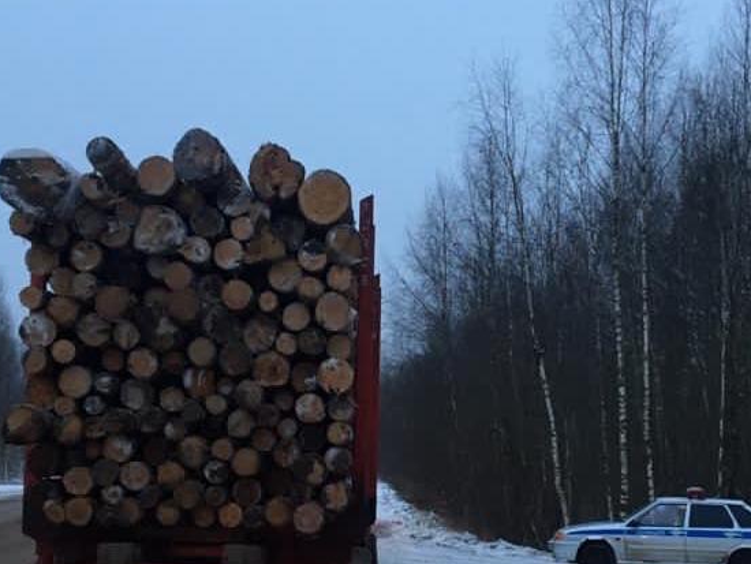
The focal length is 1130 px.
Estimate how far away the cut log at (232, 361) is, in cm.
786.7
